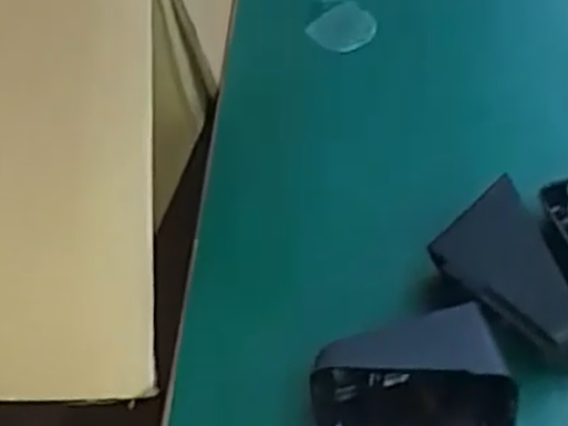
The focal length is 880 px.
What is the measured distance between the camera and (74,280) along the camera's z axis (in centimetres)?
46.8

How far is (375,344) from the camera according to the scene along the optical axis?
29.7 centimetres

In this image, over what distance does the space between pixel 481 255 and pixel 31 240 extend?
0.25 m

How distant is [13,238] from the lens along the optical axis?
0.46 metres

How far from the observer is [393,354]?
0.29 meters

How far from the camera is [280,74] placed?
2.491ft

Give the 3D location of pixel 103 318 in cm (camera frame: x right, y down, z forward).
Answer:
(-9.6, 5.7, 47.7)

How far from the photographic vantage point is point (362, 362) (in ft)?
0.95

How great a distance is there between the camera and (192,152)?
462 millimetres

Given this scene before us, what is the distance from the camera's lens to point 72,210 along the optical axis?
0.45m

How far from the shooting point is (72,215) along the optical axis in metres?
0.45

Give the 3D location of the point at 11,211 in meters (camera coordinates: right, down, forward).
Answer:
(-0.136, 0.000, 0.450)

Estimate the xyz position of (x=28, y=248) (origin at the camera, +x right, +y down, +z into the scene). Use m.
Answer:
(-0.132, 0.019, 0.464)
